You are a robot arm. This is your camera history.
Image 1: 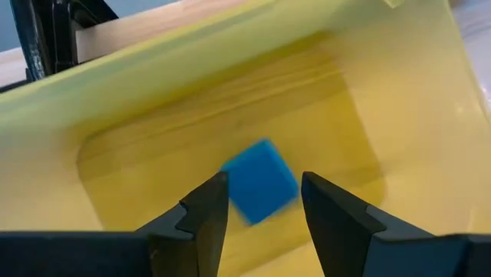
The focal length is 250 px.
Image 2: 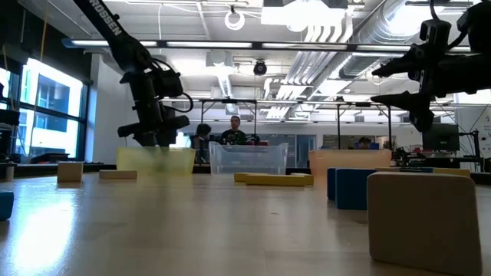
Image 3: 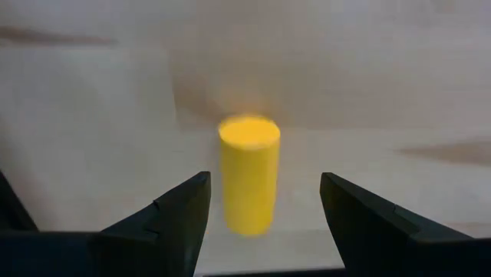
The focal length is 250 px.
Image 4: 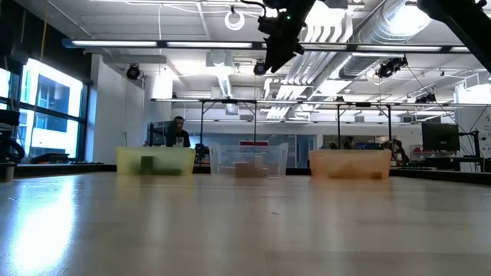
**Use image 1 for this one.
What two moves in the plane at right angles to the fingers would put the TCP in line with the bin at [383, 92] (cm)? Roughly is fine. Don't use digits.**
Eight centimetres right and three centimetres up

